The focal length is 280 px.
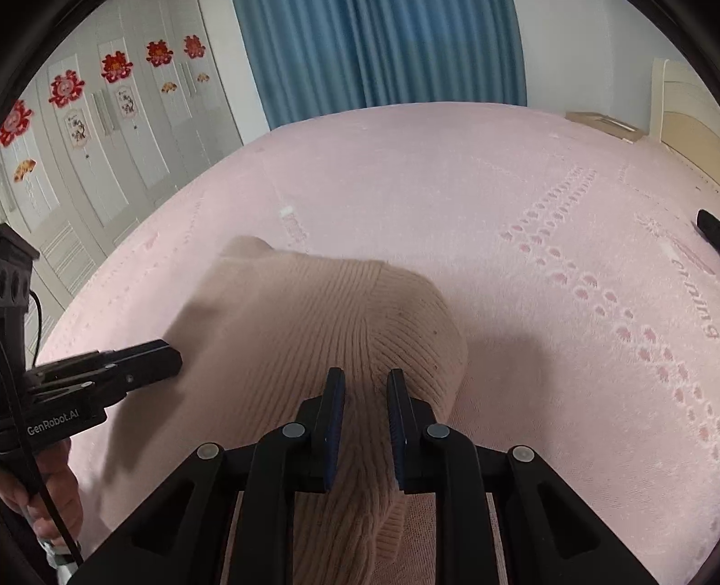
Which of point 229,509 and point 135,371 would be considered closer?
point 229,509

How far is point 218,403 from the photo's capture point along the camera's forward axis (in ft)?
0.431

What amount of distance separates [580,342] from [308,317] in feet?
0.624

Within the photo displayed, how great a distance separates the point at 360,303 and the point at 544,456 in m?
0.142

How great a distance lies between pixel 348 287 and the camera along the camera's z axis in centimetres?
17.7

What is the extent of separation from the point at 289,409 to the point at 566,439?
0.156 metres

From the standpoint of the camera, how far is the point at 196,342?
171mm

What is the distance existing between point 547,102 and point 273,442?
2236 mm

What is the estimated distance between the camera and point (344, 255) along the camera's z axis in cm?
27.7

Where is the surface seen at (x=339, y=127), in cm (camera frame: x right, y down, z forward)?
(-7.2, -56.3, 83.5)

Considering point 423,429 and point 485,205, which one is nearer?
point 423,429

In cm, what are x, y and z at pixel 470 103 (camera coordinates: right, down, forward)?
(49.2, -87.1, 98.9)

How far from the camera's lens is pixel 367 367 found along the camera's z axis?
0.130 metres

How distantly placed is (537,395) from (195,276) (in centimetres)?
37.8

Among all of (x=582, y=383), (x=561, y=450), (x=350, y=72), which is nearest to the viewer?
(x=561, y=450)

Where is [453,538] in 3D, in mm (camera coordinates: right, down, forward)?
(19, 50, 38)

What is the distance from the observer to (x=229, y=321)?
0.579 feet

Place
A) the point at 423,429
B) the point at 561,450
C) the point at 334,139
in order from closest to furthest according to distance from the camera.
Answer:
the point at 423,429, the point at 561,450, the point at 334,139

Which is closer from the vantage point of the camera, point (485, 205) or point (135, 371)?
point (135, 371)

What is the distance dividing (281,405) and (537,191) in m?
0.396

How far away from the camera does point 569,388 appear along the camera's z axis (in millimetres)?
133

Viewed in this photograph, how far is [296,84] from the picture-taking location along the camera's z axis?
161.7 cm

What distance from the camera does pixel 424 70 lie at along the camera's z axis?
1378 mm
